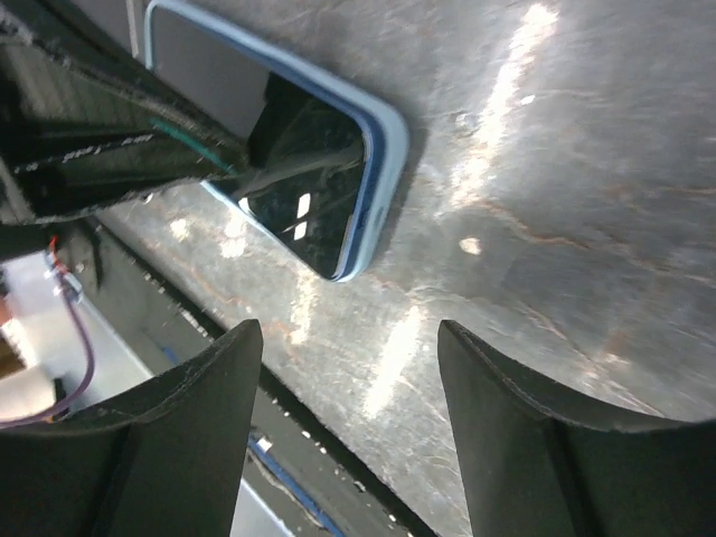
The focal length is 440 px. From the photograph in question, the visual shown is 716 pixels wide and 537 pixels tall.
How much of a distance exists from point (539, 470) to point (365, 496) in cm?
20.6

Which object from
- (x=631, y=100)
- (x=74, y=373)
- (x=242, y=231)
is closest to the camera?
(x=631, y=100)

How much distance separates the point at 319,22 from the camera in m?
0.161

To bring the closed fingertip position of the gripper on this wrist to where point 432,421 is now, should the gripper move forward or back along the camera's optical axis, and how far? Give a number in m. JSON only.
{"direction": "forward", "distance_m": 0.047}

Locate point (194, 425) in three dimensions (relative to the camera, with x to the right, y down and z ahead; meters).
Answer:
(-0.032, 0.031, 0.087)

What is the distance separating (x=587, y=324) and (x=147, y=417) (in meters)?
0.126

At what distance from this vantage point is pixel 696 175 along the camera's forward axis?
4.22 inches

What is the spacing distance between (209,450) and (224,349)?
26 millimetres

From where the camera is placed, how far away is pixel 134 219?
12.69 inches

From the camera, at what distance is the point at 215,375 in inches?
3.93

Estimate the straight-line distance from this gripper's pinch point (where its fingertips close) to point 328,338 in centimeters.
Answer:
7.7

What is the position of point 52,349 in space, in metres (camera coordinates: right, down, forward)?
(-0.467, 0.123, 0.665)

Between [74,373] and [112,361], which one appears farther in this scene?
[74,373]

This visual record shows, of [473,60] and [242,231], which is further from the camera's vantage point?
[242,231]

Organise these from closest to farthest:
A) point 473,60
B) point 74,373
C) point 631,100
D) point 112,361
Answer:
1. point 631,100
2. point 473,60
3. point 112,361
4. point 74,373

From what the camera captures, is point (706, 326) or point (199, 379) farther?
point (706, 326)

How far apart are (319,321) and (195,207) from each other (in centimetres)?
10.7

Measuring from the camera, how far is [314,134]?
0.528 feet

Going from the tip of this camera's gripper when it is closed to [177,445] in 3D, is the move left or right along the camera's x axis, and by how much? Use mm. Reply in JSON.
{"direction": "left", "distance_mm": 30}

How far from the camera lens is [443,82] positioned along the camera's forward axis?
0.458ft

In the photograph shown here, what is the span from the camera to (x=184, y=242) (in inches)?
11.22

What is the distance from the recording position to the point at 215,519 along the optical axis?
0.099m

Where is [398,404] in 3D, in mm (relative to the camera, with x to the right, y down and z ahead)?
(20, 64, 207)

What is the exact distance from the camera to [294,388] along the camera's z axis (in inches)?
10.26

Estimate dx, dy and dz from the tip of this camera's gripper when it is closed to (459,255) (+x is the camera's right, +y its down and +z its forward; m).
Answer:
(0.039, -0.026, 0.009)

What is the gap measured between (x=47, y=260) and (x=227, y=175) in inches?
15.75

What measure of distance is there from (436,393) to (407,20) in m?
0.143
